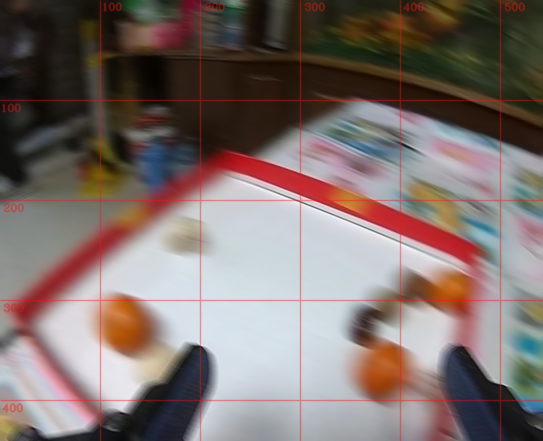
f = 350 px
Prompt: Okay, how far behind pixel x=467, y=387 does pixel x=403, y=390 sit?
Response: 0.098 m

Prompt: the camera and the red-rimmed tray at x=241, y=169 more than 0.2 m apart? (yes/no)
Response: yes

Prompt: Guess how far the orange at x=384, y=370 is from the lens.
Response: 0.161 m

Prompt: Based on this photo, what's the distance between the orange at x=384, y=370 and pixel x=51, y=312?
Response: 0.224 m

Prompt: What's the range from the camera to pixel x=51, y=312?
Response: 0.210 m

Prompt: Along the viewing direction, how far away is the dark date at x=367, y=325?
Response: 0.210 m

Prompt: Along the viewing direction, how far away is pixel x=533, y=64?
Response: 0.910 m

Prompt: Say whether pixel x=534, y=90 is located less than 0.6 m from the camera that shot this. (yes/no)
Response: no

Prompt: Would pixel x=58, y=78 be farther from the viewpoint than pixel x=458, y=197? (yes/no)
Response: yes

